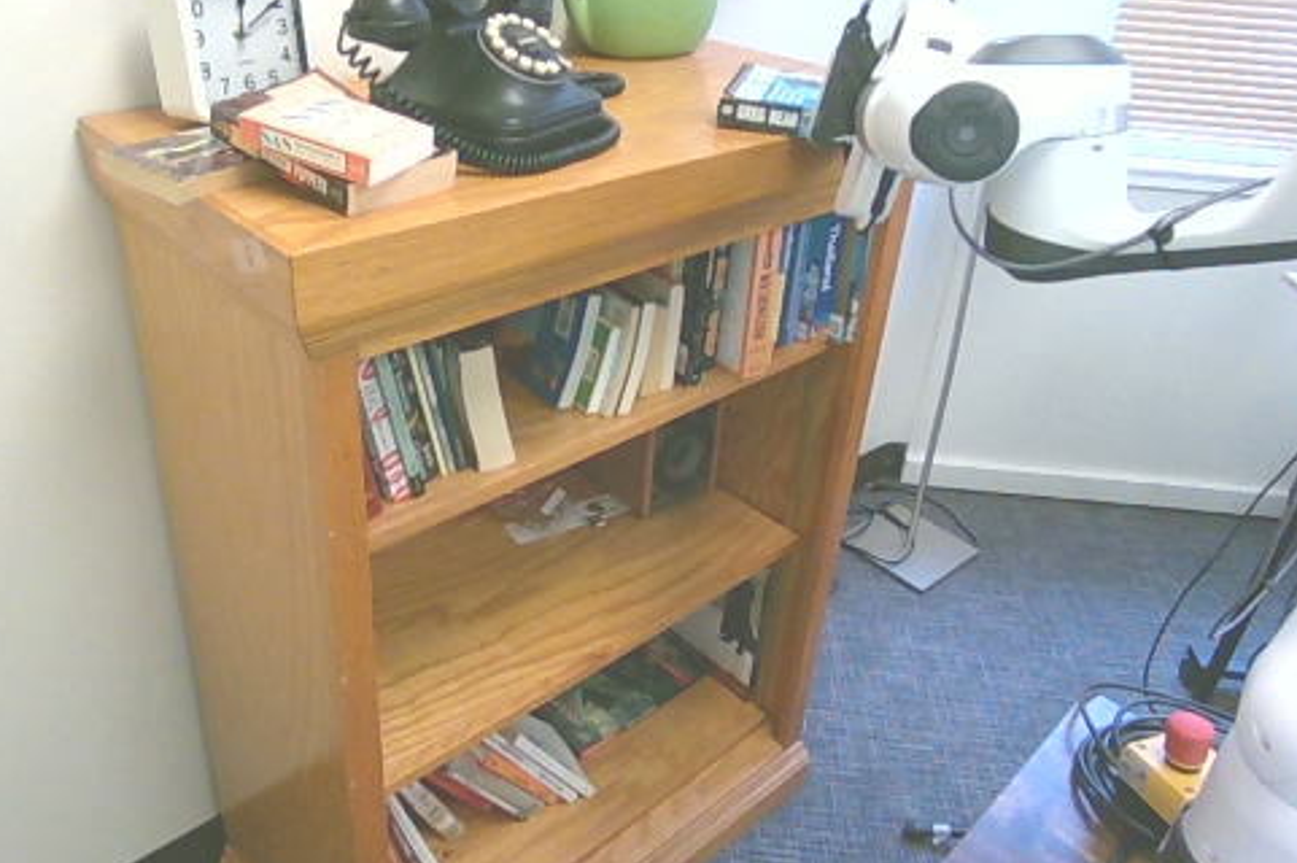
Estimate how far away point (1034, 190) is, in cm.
77.4
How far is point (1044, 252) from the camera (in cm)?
78.2
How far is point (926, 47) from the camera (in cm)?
84.9
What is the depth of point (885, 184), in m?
0.896
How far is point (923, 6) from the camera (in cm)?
84.9
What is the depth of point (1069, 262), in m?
0.775
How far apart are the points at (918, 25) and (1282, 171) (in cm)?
29.2
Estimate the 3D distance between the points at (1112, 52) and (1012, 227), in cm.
13.4
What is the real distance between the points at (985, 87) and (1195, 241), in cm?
17.0
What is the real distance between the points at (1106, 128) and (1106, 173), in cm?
3.2
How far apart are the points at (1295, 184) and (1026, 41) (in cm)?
20.0
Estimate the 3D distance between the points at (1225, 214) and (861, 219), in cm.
28.6
